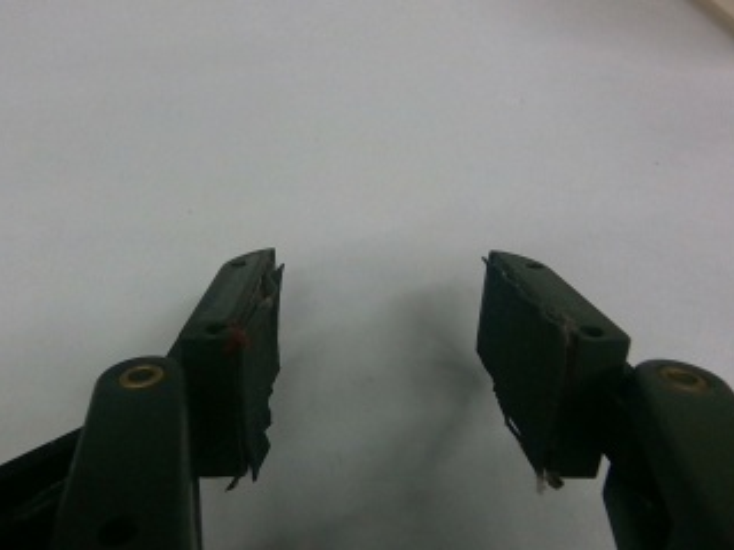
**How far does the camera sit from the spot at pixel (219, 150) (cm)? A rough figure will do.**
About 14 cm.

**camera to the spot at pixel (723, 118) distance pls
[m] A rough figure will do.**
About 0.16 m.

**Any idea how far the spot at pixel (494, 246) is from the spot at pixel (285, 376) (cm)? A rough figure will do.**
About 6 cm.

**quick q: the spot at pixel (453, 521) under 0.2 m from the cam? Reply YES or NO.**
YES.

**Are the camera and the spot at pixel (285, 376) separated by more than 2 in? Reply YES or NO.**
YES.

